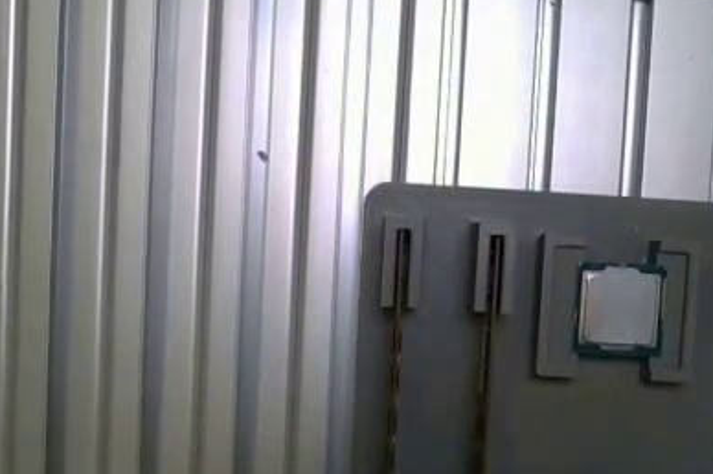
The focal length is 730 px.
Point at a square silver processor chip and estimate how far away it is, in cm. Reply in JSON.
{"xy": [620, 302], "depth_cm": 28.9}
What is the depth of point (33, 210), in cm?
30.0
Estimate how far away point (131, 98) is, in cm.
29.9
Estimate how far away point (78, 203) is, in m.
0.30
